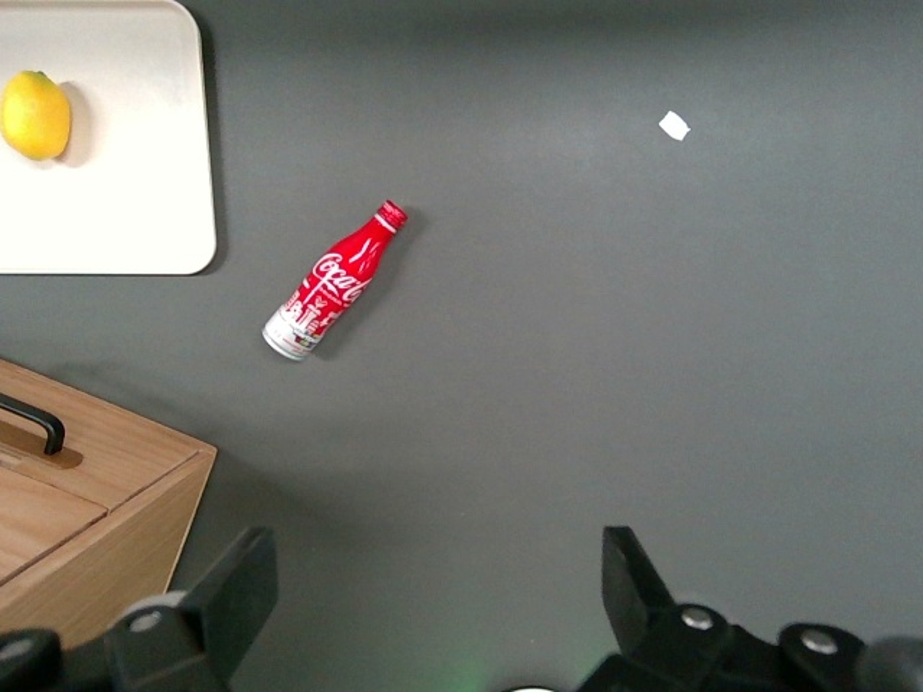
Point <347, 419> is 0.000 m above the table.
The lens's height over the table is 0.589 m.
